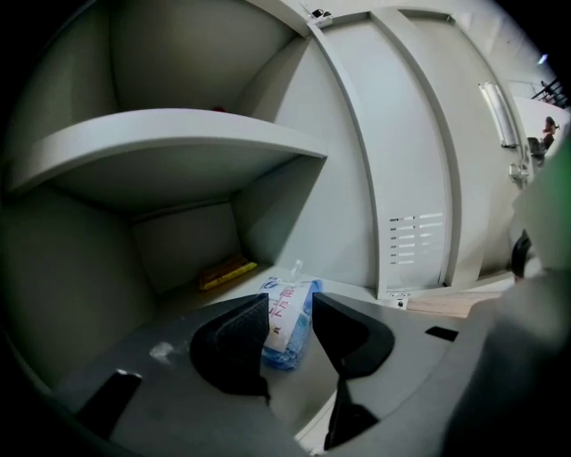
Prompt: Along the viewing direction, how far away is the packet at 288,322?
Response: 4 in

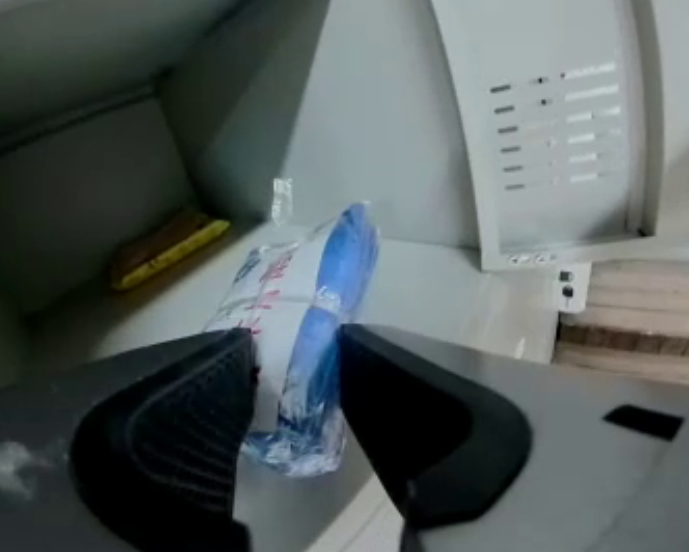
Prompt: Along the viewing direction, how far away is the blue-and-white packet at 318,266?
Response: 5 in

